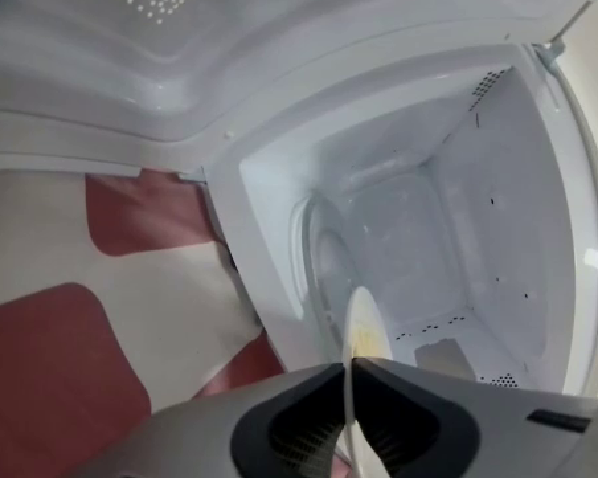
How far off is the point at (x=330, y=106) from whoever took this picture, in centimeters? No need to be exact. 10 centimeters
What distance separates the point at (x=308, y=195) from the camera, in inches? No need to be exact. 8 inches
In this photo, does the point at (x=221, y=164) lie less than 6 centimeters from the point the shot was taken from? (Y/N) N
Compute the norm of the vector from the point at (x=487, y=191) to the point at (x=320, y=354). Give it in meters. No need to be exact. 0.23 meters
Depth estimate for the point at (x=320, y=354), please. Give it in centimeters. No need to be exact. 12 centimeters
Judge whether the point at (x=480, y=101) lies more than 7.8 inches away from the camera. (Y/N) N
